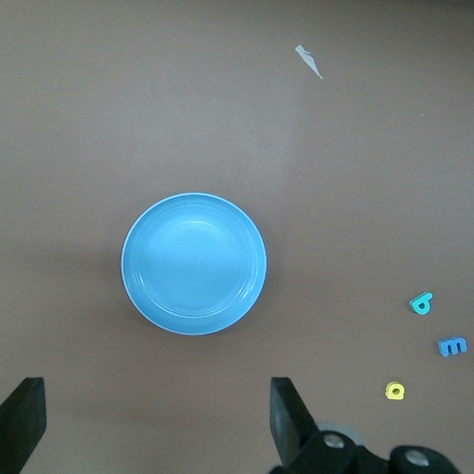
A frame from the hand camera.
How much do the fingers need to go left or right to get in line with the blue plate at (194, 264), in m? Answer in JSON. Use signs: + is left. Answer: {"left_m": -0.025}
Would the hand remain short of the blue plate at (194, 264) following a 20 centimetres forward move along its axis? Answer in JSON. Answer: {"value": true}
